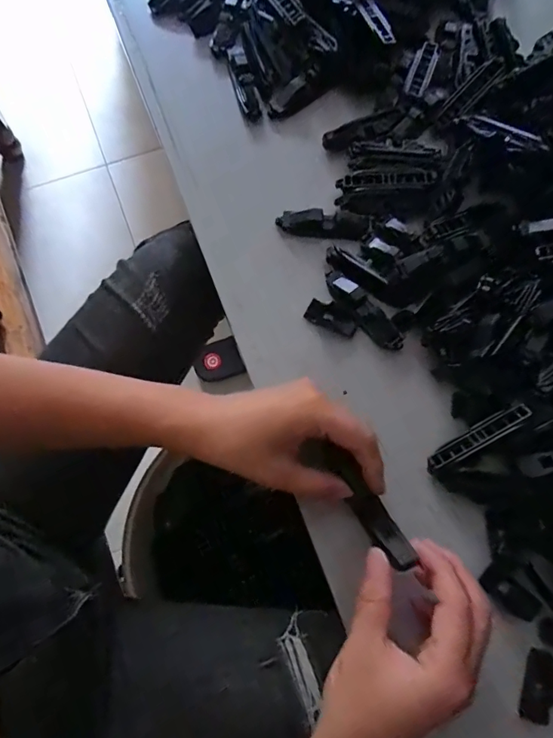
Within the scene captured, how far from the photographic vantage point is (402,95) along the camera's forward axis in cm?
39.9

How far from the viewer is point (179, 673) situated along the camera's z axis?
401 mm

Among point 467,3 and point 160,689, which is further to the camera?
point 467,3

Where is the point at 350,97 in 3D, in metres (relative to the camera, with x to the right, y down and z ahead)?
(0.064, -0.236, 0.402)

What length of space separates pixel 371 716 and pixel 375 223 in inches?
12.99

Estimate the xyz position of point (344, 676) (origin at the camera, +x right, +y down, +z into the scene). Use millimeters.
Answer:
(37, 169, 254)

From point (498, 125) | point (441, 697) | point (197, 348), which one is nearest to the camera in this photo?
point (441, 697)

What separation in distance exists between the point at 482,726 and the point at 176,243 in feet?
1.438

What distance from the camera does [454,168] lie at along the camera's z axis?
0.369 meters

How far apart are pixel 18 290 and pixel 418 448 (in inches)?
23.47

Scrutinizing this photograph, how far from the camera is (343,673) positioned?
0.837ft

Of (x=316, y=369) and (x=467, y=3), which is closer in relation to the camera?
(x=316, y=369)

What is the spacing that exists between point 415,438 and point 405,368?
52 millimetres

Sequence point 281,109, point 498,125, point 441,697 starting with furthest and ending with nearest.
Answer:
point 281,109 > point 498,125 > point 441,697

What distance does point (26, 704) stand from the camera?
37.0cm

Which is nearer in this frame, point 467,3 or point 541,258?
point 541,258

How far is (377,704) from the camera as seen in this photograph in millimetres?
242

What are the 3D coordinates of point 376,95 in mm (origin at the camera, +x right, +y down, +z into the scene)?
(87, -236, 400)

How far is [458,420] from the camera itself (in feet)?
1.092

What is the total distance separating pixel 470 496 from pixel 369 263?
18.9 cm

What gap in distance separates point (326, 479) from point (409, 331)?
131mm

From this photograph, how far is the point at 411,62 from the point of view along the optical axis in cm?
41.2

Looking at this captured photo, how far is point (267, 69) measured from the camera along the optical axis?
0.408 meters
